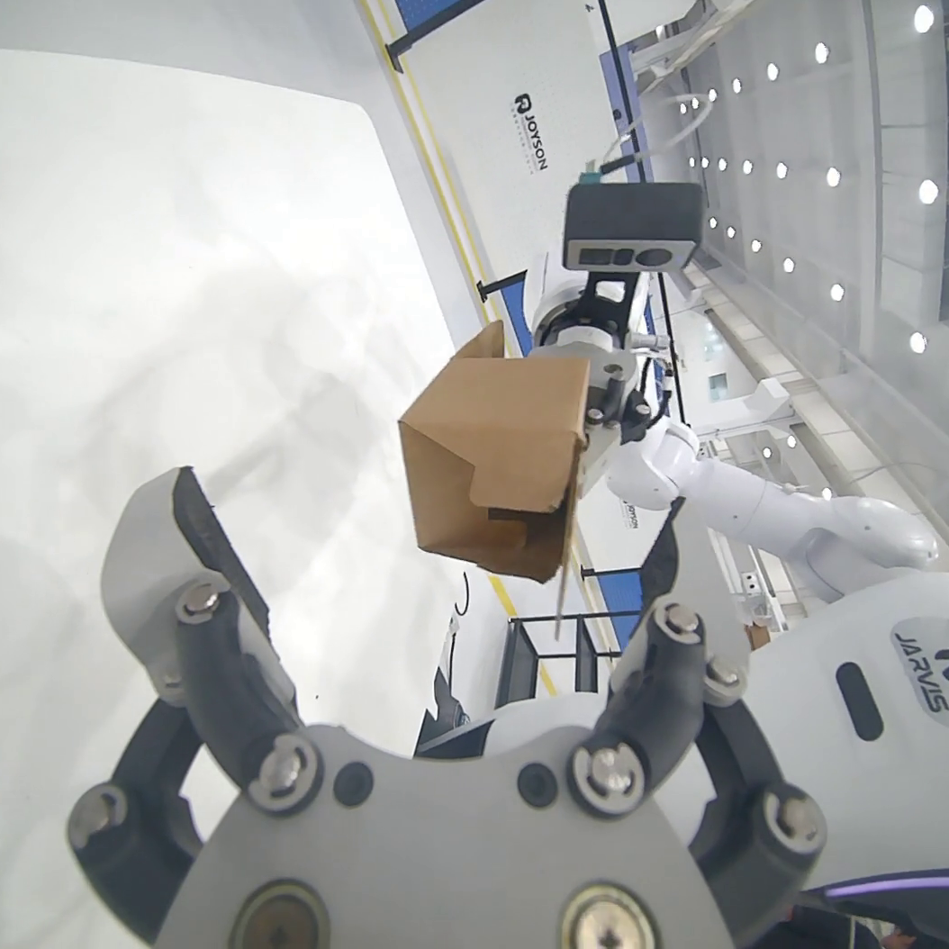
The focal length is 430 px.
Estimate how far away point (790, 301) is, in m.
5.212
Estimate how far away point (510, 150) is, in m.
2.533
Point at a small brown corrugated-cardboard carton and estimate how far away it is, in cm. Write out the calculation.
Location: (495, 435)
Edge pixels: (401, 435), (579, 459)
Size in pixels = √((579 - 401)² + (459 - 435)²) = 180 px
Physical size ≈ 8.2 cm
Distance from the camera = focal length × physical size / size in pixels = 430 × 8.2 / 180 = 19.6 cm
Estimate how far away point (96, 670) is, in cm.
19.8
